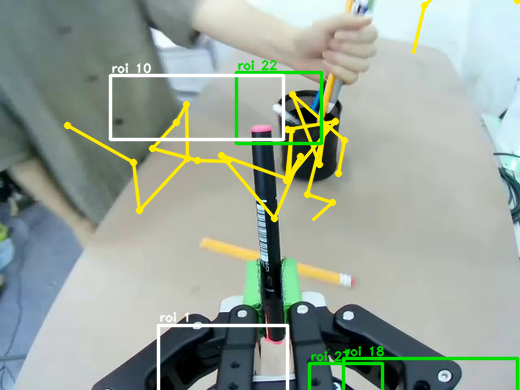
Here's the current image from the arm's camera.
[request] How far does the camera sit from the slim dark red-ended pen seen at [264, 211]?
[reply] Its depth is about 0.131 m.
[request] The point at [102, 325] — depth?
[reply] 0.294 m or so.
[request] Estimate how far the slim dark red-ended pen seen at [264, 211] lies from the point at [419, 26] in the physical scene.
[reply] That's roughly 1.699 m.
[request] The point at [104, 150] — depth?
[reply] About 0.439 m from the camera.
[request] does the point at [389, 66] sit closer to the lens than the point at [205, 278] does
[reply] no
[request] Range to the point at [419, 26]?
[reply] That's 1.244 m.
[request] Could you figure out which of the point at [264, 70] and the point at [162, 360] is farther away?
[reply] Farther: the point at [264, 70]
